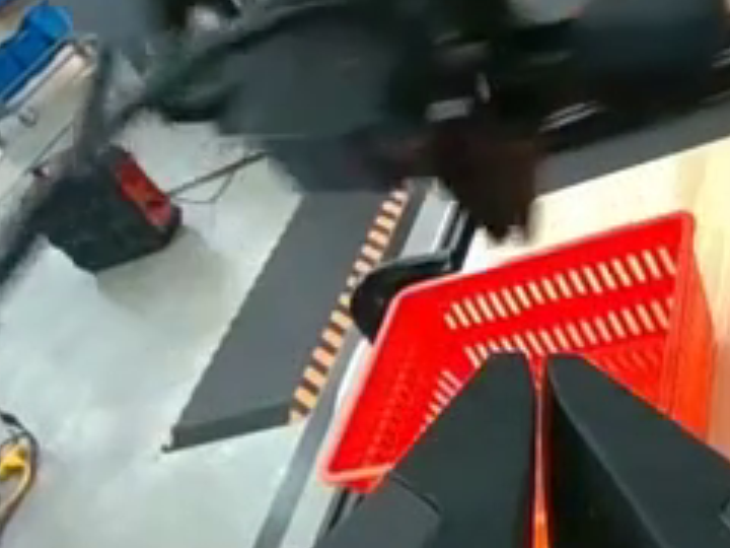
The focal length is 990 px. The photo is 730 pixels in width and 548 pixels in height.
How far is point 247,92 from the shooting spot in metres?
0.280

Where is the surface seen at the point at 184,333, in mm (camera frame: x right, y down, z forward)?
(-533, 173, 3023)

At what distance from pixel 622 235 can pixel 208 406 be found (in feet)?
7.502

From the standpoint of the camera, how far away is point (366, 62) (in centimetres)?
26.3

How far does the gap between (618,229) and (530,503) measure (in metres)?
0.329

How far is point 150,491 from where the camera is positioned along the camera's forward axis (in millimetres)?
2458

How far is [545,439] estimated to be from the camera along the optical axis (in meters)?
0.089

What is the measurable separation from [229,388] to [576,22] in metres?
2.385

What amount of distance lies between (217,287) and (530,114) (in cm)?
286.1

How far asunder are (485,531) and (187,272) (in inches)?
131.43

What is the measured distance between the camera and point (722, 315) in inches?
16.61

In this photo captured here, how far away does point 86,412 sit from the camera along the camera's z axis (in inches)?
119.24

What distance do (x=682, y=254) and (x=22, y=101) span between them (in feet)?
18.873

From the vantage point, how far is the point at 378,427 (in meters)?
0.423

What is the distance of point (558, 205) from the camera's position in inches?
22.26

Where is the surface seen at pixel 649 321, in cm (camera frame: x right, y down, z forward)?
(11.9, 1.9, 40.2)

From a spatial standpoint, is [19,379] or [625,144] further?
[19,379]

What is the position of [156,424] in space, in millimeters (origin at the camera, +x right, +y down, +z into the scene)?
(-546, 396, 2700)

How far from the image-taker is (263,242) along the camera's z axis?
124.69 inches
